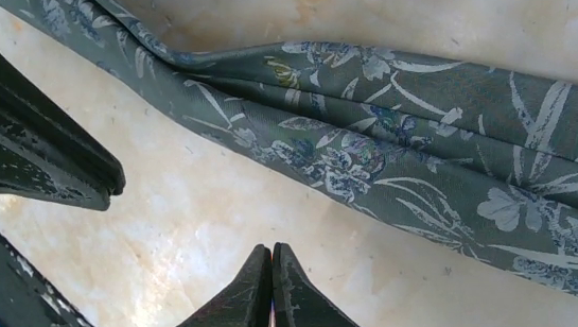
- How much distance separates the camera from the long grey flower-patterned fabric necktie @ (472, 167)? (in metres) Roughly is fine. Leave out the unit.
= 0.14
- What is the depth value of the surface at (29, 92)? (in metres) Roughly is fine. Leave out the unit.
= 0.11
- At what distance from the camera does the surface at (331, 30) appear? (in metres) Roughly is fine. Leave out the unit.
= 0.16
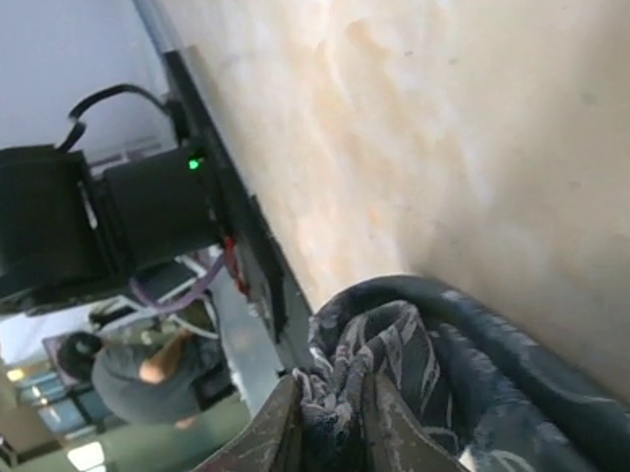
- How much distance separates the camera from the bunched fabric @ (385, 344)? (in metres) Roughly is fine. Leave out the unit.
= 0.15
- What is the depth value of the surface at (99, 20)? (in metres) Roughly is fine. Leave out the unit.
= 0.67
- At what distance from the camera does the surface at (460, 98) appear? (in metres) Roughly is fine. Leave out the unit.
= 0.13
